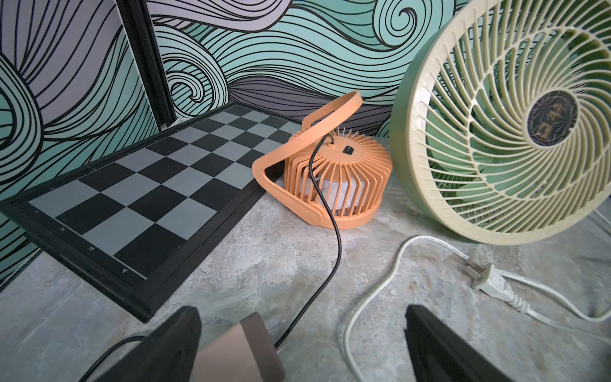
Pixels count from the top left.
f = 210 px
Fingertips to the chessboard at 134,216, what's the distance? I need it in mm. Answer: about 170mm
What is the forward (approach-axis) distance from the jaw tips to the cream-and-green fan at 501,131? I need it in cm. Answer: about 12.7cm
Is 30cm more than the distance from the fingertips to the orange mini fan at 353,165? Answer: yes
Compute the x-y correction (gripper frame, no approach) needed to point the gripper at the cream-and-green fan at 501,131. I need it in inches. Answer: right 6.9in, up 1.9in
